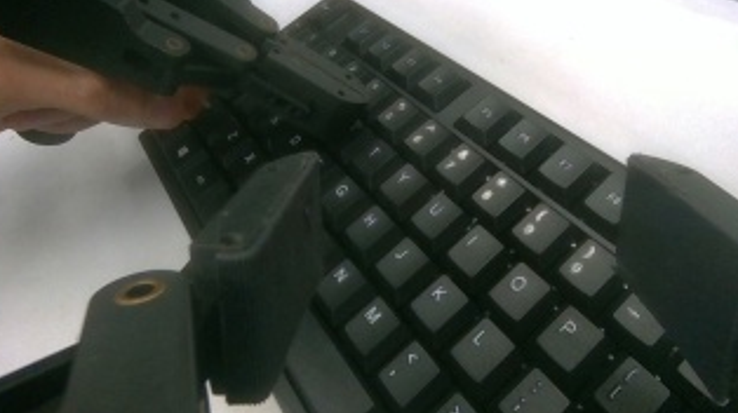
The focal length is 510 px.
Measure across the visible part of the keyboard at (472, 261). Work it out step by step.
True size ≈ 12.7 cm
Edge pixels: (280, 400), (614, 160)
Size in pixels = √((614 − 280)² + (400 − 160)²) = 411 px
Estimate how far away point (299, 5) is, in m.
0.312
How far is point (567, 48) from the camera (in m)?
0.232
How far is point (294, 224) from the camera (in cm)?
8.4
